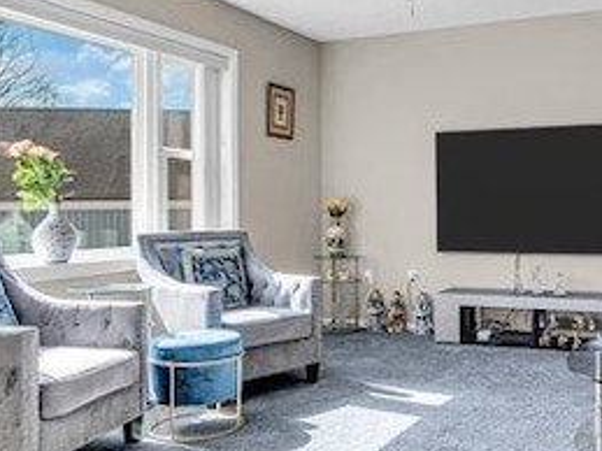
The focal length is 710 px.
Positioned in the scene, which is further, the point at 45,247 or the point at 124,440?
the point at 45,247

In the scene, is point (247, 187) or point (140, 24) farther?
point (247, 187)

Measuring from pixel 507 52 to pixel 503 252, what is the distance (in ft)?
5.23

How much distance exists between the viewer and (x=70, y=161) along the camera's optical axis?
456cm

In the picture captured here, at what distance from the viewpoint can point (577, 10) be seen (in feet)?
16.7

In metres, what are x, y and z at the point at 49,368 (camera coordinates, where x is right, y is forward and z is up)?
(-0.92, 2.92, -0.54)

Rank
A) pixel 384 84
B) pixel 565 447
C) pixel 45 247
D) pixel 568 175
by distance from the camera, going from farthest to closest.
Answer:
1. pixel 384 84
2. pixel 568 175
3. pixel 45 247
4. pixel 565 447

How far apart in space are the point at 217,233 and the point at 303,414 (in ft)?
4.91

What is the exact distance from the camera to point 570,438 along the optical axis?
3.02 m

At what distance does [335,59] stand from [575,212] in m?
2.52

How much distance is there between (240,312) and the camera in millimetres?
4259

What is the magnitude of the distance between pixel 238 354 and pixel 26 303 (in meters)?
0.95

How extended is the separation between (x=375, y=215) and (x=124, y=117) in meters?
2.26

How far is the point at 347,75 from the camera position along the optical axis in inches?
246

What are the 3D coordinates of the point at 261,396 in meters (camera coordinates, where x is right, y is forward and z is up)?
(-0.19, 4.03, -0.93)

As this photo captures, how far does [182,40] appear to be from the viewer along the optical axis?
4.91 meters

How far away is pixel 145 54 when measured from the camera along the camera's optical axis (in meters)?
4.87

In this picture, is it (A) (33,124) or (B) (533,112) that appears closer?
(A) (33,124)

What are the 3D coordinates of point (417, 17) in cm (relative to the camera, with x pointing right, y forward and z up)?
(92, 546, 163)

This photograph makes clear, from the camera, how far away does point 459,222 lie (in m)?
5.64

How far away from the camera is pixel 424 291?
5.85 m

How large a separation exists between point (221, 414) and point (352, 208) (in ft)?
9.59

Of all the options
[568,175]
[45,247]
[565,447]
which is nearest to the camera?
[565,447]
